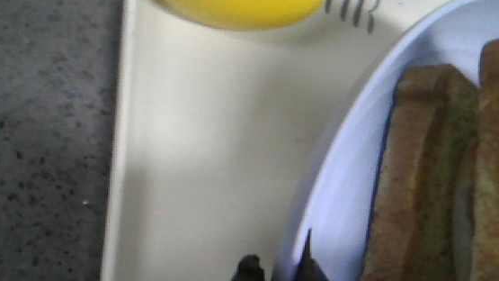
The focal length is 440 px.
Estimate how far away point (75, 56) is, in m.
0.161
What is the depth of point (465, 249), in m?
0.153
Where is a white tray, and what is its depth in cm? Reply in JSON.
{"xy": [224, 112], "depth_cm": 19.6}
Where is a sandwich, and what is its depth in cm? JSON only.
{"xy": [487, 260], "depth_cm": 12.6}
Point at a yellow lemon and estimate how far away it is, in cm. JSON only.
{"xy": [240, 11], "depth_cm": 16.5}
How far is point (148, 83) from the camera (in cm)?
17.5
